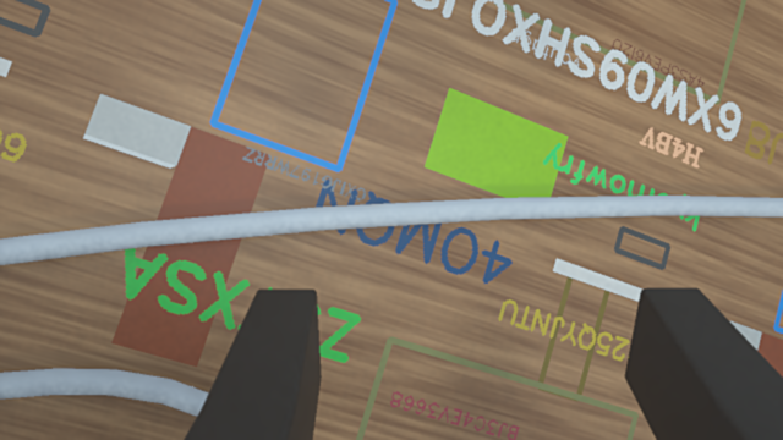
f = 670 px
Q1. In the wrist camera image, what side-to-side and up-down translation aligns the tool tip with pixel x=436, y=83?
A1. 0.1 cm left, 1.9 cm up

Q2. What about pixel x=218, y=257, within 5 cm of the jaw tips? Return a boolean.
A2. False

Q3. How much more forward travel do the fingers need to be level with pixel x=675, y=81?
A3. 10.4 cm

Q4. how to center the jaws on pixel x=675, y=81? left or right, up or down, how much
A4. 7.0 cm right, 1.5 cm up

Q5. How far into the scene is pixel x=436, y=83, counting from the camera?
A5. 17.4 cm

